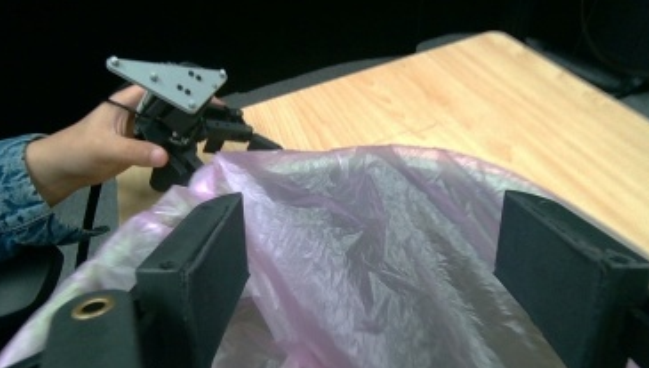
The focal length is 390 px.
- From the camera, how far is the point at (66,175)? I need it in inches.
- 14.4 inches
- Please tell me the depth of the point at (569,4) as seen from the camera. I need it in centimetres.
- 135.6 centimetres
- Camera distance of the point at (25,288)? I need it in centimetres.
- 35.7 centimetres
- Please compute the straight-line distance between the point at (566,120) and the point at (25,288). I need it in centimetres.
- 59.5 centimetres
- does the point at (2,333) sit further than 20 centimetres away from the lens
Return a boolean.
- true
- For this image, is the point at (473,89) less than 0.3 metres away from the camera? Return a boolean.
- false
